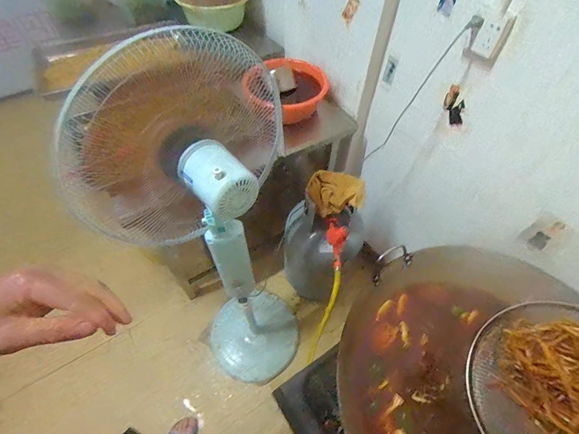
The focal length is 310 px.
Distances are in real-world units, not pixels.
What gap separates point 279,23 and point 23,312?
110.2cm

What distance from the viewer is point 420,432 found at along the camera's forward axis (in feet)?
1.957

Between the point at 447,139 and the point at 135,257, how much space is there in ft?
3.906

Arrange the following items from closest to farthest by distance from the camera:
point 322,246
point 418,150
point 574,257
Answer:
point 574,257 < point 418,150 < point 322,246

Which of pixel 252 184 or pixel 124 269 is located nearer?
pixel 252 184

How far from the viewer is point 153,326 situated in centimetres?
137.1

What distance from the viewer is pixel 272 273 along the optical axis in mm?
1505

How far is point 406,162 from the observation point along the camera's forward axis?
105.4cm

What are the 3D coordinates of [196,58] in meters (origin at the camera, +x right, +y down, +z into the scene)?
(-0.184, -0.311, 0.608)

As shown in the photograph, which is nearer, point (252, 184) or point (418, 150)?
point (252, 184)

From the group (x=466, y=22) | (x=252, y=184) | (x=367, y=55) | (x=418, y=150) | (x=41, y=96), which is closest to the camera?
(x=41, y=96)

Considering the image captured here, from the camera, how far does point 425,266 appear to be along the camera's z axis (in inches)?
31.06

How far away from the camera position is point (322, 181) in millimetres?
967

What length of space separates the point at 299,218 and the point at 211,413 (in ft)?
2.686

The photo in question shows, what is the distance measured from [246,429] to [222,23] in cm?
146.2

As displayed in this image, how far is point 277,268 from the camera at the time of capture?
1508 millimetres

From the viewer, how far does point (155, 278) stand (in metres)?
1.327

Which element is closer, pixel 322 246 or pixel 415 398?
pixel 415 398

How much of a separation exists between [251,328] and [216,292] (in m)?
0.250

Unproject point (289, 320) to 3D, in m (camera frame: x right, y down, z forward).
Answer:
(0.001, 0.452, 1.354)

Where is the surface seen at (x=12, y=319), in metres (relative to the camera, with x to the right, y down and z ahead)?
(-0.230, 0.085, 0.257)

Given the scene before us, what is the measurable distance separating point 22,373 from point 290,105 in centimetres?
137.4

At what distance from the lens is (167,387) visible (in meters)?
1.220
